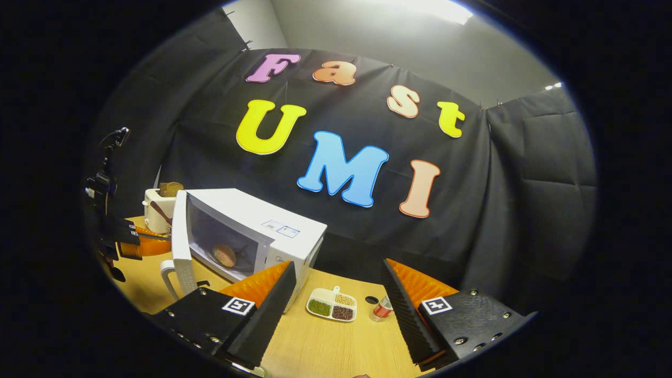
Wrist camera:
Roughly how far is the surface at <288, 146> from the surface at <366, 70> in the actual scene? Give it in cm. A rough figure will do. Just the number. 70
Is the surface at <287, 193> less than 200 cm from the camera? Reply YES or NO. YES
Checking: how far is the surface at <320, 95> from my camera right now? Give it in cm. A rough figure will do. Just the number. 76
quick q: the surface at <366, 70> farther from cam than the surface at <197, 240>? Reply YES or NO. YES
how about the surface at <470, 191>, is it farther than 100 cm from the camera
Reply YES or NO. NO
